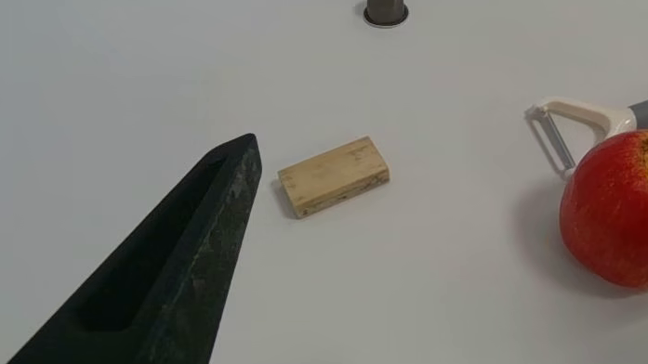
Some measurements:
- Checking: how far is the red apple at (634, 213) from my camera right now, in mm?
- 258 millimetres
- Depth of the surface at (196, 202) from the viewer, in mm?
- 104 millimetres
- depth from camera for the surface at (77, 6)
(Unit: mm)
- 525 millimetres
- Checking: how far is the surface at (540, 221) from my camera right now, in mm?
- 333 millimetres
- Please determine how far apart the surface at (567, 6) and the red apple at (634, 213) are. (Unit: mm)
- 250 millimetres
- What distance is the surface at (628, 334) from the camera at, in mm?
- 284 millimetres
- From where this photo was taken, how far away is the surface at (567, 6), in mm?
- 448 millimetres
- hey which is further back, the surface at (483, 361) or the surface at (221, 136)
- The surface at (221, 136)
